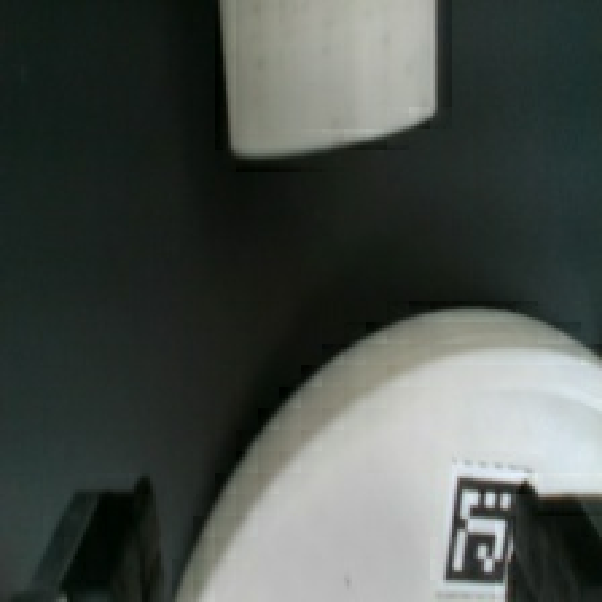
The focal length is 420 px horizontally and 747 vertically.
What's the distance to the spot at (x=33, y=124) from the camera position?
Approximately 10.1 cm.
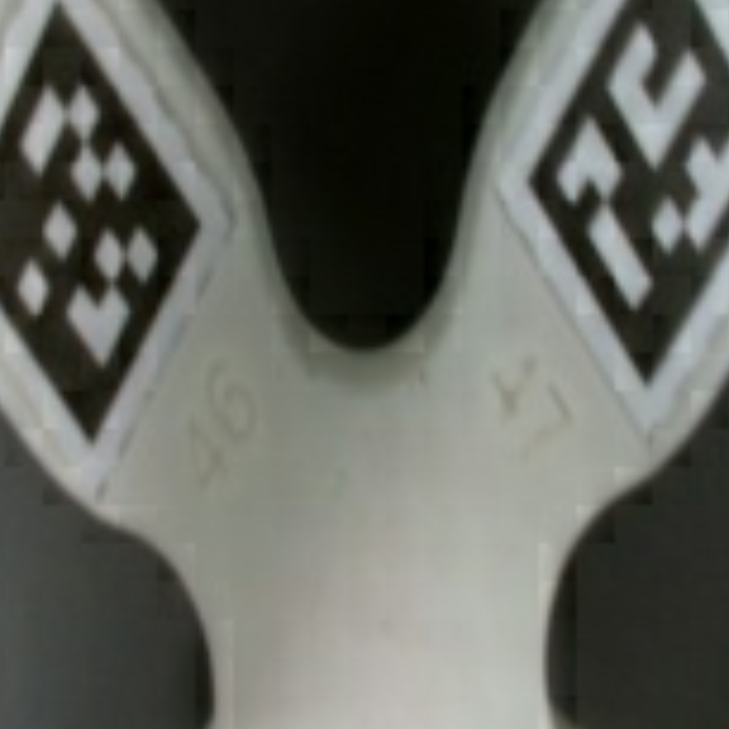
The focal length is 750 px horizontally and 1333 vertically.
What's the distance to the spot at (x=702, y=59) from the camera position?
Approximately 8.3 cm.
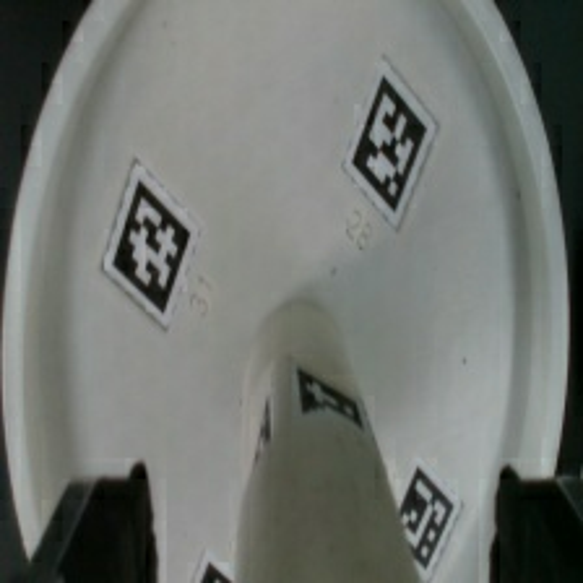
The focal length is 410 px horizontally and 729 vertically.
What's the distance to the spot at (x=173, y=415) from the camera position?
Approximately 15.8 cm.
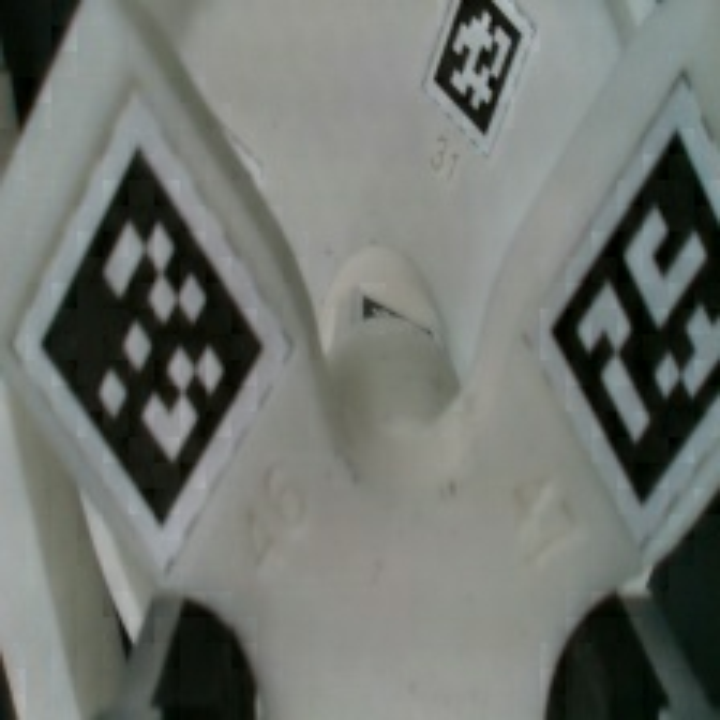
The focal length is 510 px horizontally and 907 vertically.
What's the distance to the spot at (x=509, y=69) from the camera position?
Approximately 16.3 cm.
